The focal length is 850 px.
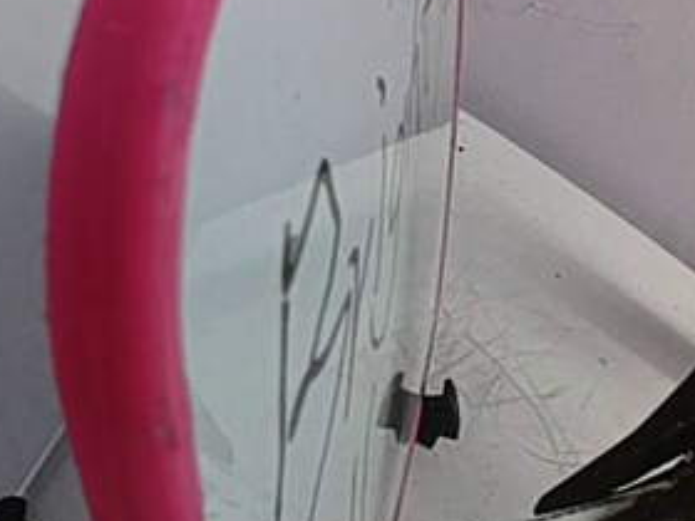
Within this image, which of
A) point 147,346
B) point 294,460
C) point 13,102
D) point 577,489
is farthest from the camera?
point 13,102

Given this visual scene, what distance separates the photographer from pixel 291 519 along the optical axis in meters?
0.12

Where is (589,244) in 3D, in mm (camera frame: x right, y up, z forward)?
(198, 14, 673)

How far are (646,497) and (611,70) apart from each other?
1.879 feet

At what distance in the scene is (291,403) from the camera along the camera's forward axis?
0.11 metres

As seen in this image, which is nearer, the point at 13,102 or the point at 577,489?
the point at 577,489

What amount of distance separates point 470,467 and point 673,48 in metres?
0.45

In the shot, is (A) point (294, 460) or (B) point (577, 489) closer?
(A) point (294, 460)

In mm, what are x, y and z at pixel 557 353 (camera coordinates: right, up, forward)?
(137, -59, 539)

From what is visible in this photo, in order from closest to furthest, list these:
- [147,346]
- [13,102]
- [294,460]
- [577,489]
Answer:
[147,346]
[294,460]
[577,489]
[13,102]

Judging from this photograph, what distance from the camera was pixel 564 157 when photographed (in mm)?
763

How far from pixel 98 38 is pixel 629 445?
0.21 m

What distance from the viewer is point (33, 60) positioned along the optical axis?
0.51 meters

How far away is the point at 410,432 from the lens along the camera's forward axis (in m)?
0.40

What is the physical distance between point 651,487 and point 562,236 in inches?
17.74

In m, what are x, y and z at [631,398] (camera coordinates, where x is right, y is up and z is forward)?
(0.193, -0.090, 0.546)

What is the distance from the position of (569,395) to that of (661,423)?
0.975ft

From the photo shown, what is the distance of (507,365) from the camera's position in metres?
0.51

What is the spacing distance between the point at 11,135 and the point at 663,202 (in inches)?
22.59

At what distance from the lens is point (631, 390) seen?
1.810ft

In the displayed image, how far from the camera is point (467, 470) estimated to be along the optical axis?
1.397 ft

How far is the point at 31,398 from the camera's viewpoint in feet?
1.09

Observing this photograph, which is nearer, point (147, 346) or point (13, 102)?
point (147, 346)
